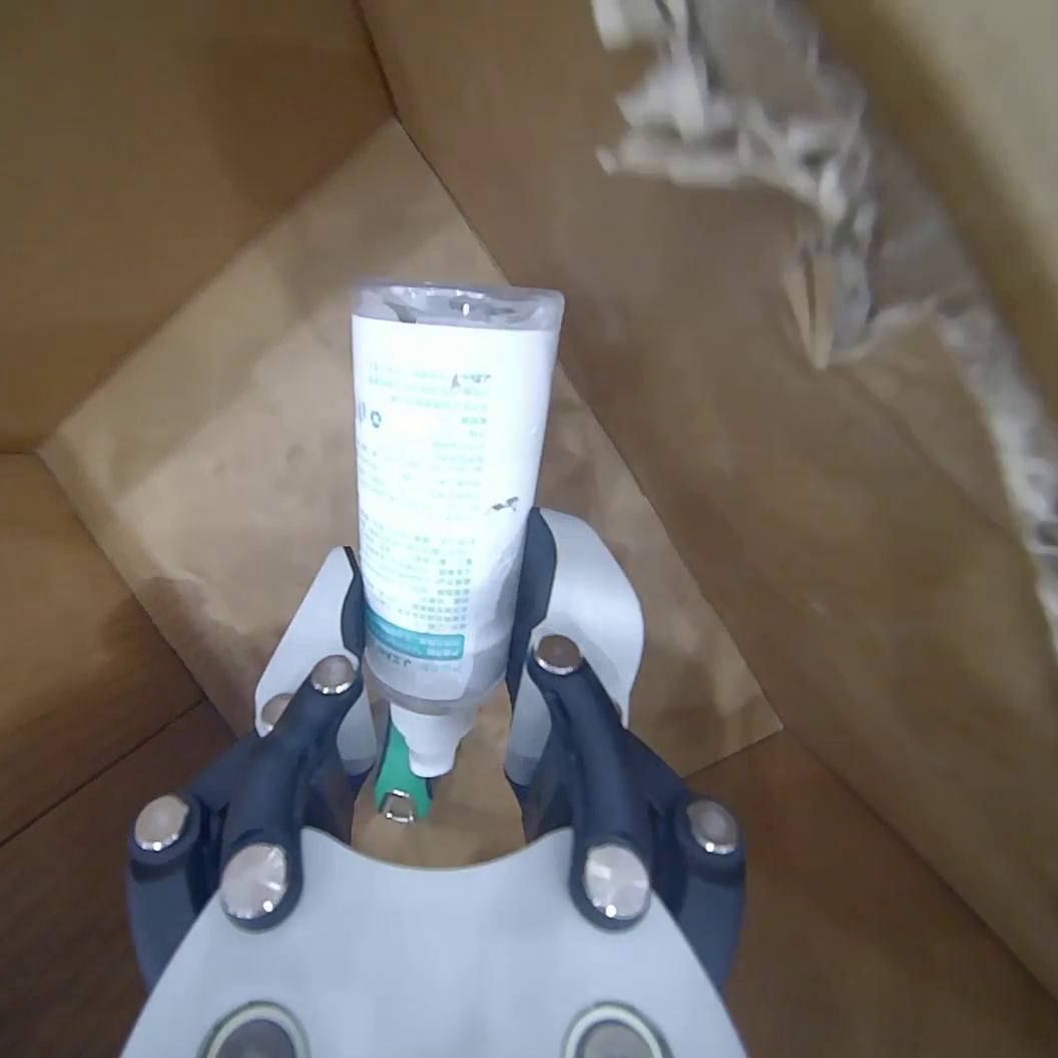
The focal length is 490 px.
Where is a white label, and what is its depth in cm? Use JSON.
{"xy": [453, 406], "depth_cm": 9.4}
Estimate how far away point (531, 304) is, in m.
0.088
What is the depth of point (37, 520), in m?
0.211
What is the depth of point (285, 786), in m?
0.071
